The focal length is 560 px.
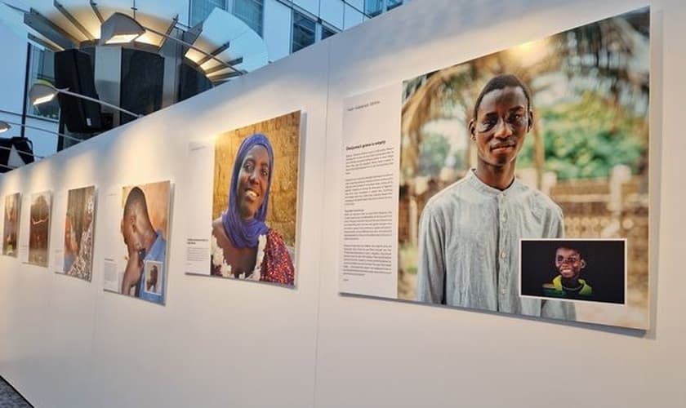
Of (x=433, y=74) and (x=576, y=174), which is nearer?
(x=576, y=174)

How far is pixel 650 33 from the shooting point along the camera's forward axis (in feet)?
5.31

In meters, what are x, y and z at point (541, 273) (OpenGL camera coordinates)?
(0.65, -0.23, -1.81)

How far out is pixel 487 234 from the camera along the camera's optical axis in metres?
2.00

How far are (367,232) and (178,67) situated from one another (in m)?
8.45

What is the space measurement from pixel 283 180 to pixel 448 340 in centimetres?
133

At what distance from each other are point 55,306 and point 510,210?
614cm

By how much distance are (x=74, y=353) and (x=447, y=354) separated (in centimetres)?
497

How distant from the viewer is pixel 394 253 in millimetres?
2324

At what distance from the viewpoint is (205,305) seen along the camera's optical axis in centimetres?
368

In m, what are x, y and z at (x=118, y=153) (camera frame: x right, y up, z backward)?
(-2.16, 0.48, -5.33)

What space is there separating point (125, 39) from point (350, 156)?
9.65ft

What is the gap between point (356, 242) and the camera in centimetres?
255

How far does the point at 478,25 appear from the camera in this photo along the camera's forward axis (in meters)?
2.13

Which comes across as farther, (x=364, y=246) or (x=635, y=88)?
(x=364, y=246)

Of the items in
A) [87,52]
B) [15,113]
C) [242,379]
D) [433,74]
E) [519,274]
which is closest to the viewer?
[519,274]

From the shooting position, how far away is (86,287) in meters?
5.67

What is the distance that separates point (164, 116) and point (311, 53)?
2008 millimetres

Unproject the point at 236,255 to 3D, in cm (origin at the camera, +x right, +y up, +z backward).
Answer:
(-63, -31, -331)

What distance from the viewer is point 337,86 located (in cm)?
280

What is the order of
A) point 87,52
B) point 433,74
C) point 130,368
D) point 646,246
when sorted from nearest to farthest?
point 646,246, point 433,74, point 130,368, point 87,52

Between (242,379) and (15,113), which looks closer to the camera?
(242,379)

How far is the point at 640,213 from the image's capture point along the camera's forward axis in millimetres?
1588
